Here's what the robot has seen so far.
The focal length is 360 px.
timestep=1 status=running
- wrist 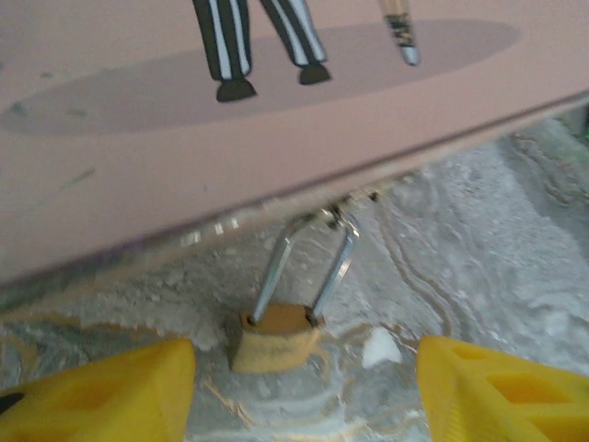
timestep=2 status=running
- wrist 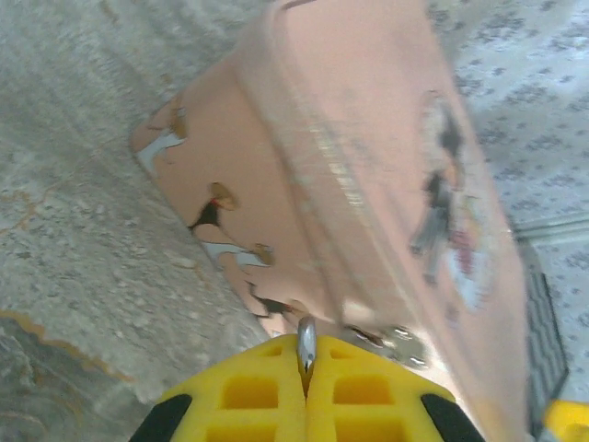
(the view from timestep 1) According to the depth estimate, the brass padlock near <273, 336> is 4.6 inches from the camera.
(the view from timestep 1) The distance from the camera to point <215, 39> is 2.2 inches.
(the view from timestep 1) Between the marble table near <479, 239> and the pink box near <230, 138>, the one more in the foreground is the pink box.
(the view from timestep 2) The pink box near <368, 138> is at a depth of 4.9 inches.
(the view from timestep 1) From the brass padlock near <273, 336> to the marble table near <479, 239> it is 5.4 inches.
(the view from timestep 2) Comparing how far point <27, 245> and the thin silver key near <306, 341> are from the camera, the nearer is the thin silver key near <306, 341>.
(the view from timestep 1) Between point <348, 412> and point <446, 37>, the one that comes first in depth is point <446, 37>.
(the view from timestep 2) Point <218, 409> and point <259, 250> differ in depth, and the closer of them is point <218, 409>.
